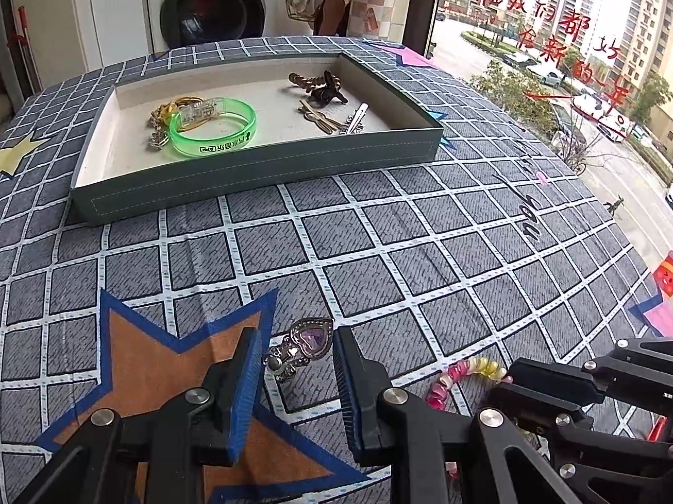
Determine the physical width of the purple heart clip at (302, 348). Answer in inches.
0.7 in
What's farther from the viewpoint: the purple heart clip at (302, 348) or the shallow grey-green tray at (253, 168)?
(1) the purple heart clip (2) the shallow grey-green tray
2
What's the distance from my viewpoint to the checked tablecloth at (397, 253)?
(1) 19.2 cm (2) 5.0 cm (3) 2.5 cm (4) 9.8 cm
1
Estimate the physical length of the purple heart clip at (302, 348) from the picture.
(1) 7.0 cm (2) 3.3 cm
2
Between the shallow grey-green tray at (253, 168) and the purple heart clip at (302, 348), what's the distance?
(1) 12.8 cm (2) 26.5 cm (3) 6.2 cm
1
